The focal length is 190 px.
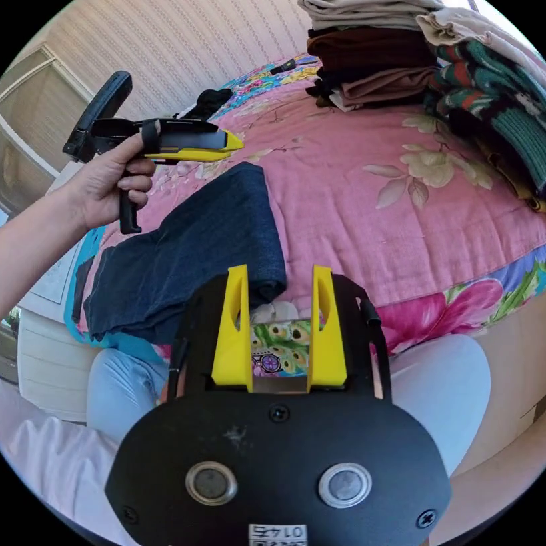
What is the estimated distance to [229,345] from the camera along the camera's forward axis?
7.2 cm

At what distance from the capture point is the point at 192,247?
0.26 meters

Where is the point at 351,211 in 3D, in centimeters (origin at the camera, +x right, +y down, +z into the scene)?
(9.0, -7.1, 19.6)

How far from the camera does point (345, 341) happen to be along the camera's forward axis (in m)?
0.07

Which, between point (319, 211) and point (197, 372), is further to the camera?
point (319, 211)

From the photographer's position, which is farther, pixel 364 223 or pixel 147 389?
pixel 147 389

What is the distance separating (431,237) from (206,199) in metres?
0.31

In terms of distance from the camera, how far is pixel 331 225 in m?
0.20

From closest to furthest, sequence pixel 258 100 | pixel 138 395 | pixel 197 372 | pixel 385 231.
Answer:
pixel 197 372 → pixel 385 231 → pixel 138 395 → pixel 258 100

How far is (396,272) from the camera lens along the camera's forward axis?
16.0 cm

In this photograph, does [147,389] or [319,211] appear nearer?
[319,211]

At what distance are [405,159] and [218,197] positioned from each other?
0.28m

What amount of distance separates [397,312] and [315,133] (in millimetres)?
321

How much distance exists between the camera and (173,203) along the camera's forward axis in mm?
450

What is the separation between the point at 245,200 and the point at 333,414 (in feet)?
0.78

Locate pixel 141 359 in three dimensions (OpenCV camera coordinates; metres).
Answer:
(-0.331, 0.219, 0.379)

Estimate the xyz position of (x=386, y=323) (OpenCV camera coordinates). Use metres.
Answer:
(0.114, 0.052, 0.165)

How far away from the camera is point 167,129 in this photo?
157 mm

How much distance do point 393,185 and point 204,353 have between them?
0.821ft

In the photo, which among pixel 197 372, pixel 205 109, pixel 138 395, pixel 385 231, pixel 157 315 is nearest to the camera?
pixel 197 372

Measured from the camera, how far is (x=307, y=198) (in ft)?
0.75

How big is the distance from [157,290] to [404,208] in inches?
14.18

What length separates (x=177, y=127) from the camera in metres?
0.16
